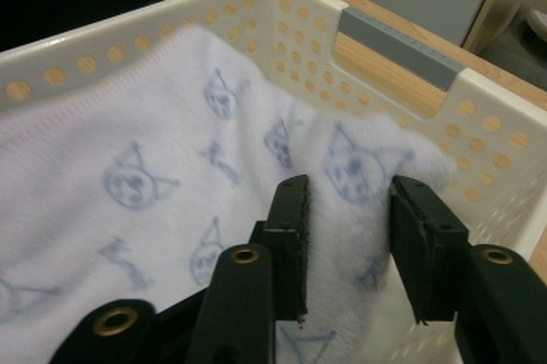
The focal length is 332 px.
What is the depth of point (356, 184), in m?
0.098
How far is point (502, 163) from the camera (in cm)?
17.4
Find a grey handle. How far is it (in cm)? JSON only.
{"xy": [398, 46], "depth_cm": 18.2}
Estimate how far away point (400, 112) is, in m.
0.201
